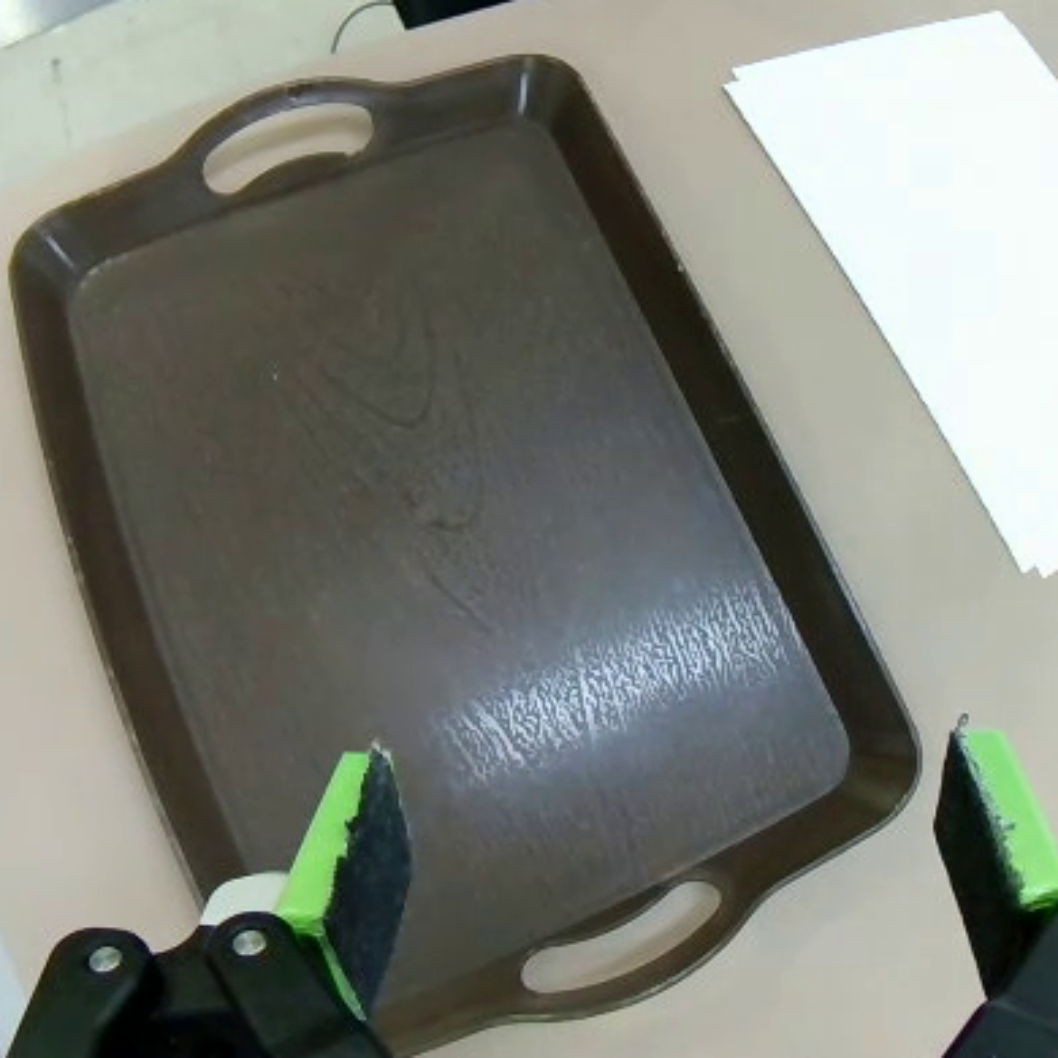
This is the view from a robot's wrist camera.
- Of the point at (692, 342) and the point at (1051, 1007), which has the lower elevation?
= point at (692, 342)
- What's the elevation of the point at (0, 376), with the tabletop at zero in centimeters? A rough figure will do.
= 0
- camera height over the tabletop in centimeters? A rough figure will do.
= 40
